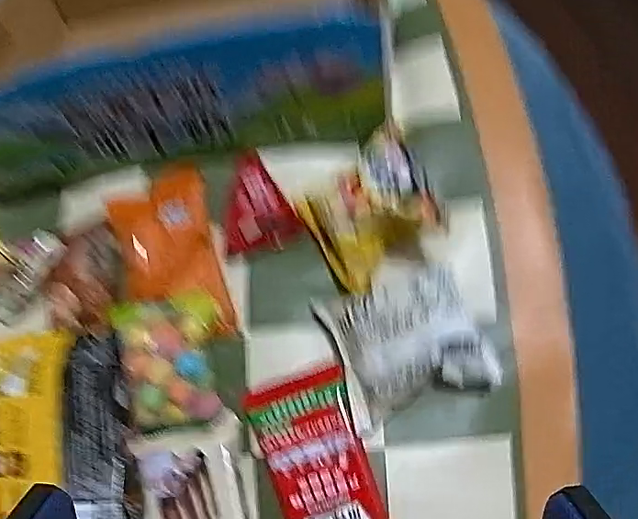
| dist the black-and-silver packet @ (99, 437) to the yellow packet @ (27, 411) (cm) | 5 |
| sensor-to-orange bag @ (170, 244) distance (cm) | 36 |
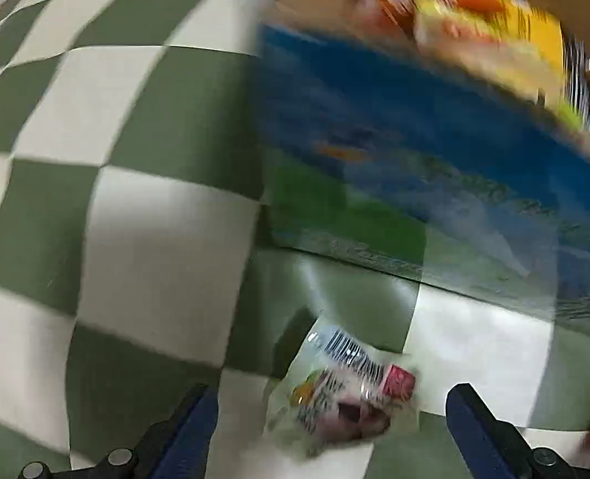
| dist the barcode @ (354, 356) to the checkered cloth @ (52, 195) (cm) | 16 |
| sensor-to-barcode @ (354, 356) distance (cm) | 13 |
